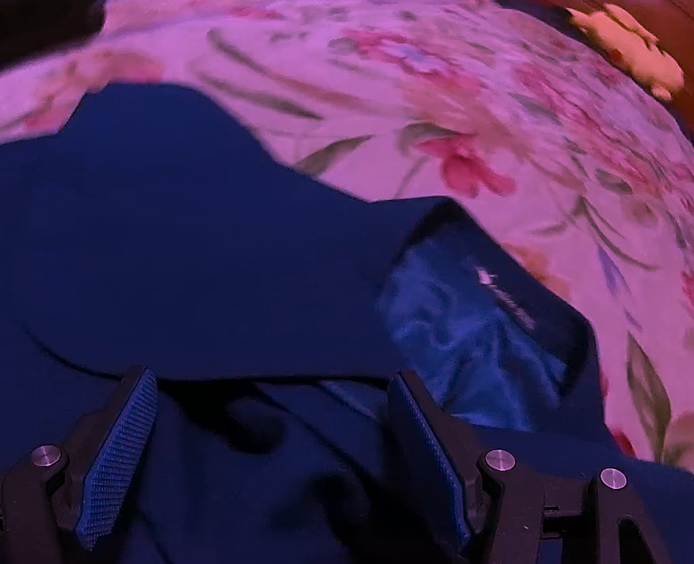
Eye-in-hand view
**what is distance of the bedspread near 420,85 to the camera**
44.8cm.

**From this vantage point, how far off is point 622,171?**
52.2cm.

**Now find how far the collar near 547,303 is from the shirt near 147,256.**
21.8cm.

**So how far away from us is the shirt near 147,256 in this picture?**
13.6cm.

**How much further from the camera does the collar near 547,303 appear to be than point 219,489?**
13.8cm.

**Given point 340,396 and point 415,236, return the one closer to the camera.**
Point 340,396.

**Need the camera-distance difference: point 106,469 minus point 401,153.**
-27.2cm.

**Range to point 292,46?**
42.5cm.

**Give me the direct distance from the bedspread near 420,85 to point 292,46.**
15.4cm.

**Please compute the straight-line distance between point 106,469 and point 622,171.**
68.2cm.

